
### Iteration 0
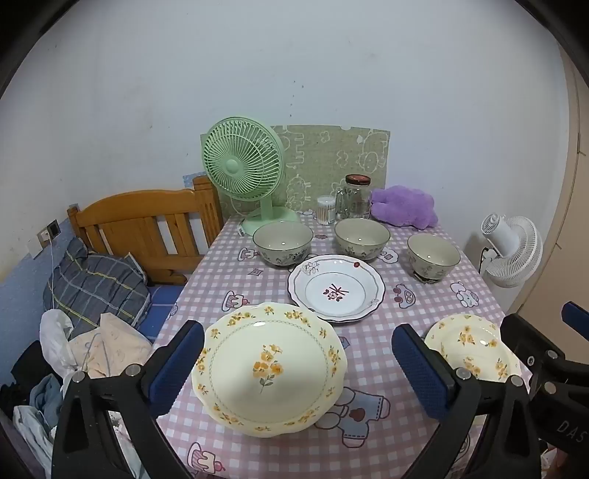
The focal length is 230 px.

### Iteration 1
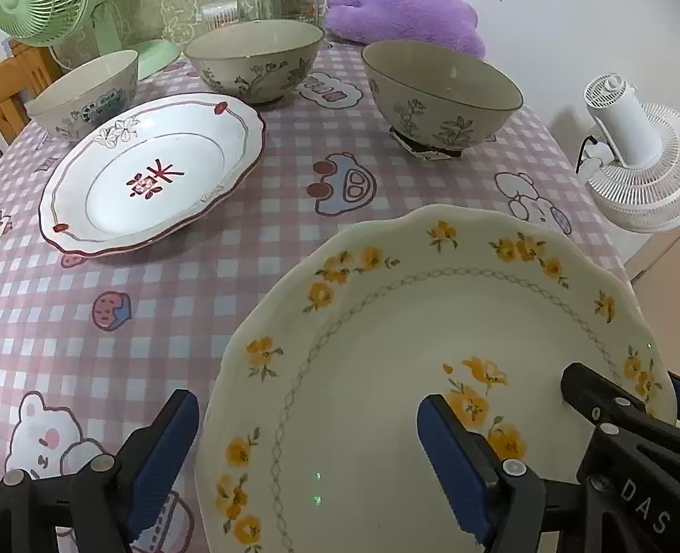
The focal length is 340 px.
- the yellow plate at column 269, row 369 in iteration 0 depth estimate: 29.9cm.
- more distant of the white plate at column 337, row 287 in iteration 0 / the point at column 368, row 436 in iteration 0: The white plate at column 337, row 287 in iteration 0.
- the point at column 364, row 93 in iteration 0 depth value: 51.5cm.
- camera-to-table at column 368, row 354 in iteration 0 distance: 31.7cm.
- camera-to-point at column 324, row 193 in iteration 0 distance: 71.4cm.
